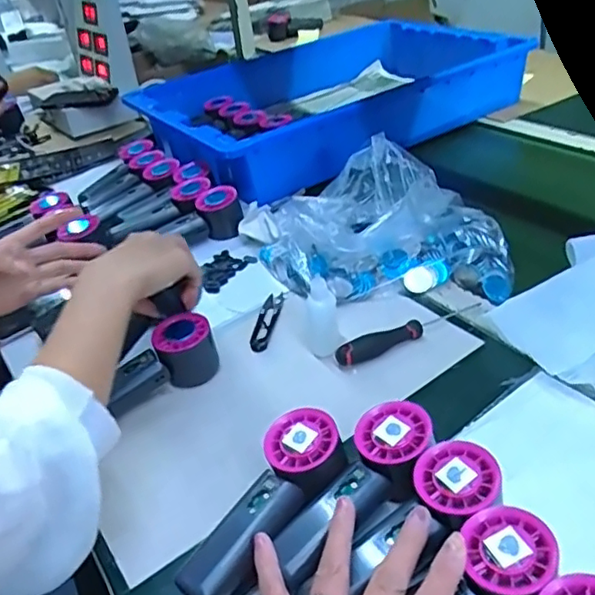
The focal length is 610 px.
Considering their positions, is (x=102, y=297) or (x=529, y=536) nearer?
(x=529, y=536)

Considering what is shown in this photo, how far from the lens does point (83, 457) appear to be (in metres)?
0.400

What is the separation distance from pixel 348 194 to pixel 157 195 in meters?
0.299

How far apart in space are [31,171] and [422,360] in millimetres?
887

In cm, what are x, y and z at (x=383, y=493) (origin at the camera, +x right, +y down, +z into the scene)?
(6.2, 14.1, 43.7)

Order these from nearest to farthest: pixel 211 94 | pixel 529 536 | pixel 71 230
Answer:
1. pixel 529 536
2. pixel 71 230
3. pixel 211 94

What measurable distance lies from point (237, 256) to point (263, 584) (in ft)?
1.577

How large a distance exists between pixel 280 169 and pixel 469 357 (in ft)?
1.445

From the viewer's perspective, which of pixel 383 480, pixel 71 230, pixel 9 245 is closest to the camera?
pixel 383 480

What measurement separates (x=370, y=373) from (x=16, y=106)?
3.731 feet

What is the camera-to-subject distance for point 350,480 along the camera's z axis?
1.452 feet

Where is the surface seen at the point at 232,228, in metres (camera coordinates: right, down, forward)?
(-0.089, -0.095, 0.834)

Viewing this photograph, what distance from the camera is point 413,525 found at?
1.282 ft

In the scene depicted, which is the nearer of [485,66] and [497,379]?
[497,379]

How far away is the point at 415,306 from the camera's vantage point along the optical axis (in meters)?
0.657

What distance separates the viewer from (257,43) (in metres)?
1.818

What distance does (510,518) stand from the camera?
15.02 inches

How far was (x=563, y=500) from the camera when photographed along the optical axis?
445 mm

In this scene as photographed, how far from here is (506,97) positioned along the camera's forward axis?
112.0cm

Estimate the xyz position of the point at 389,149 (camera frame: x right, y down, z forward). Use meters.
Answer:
(0.113, -0.183, 0.748)

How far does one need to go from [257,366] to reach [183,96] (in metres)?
0.708

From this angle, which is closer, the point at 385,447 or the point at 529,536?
the point at 529,536

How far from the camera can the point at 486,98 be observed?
3.531 feet
